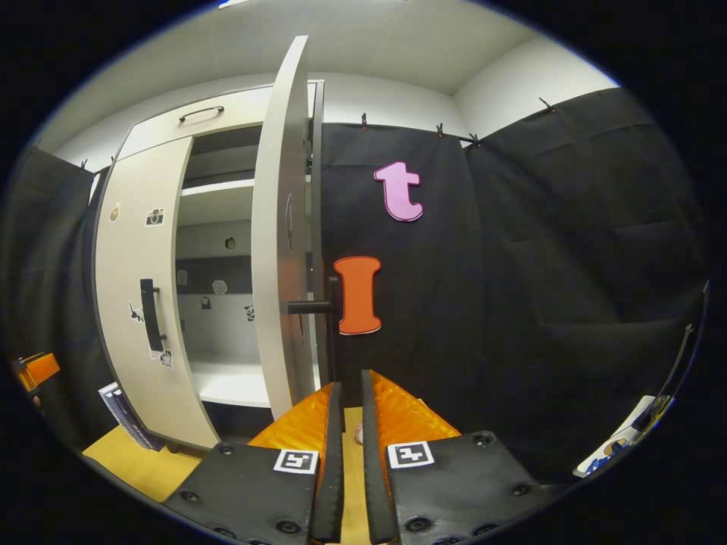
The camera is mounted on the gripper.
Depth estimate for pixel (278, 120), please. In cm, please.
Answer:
11 centimetres.
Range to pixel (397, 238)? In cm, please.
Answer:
85 centimetres.
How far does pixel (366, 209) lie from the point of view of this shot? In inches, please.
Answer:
33 inches.
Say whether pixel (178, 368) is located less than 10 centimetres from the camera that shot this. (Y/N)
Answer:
N.
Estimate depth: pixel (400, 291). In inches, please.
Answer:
33 inches.
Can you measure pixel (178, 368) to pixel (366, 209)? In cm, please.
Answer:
79 centimetres.
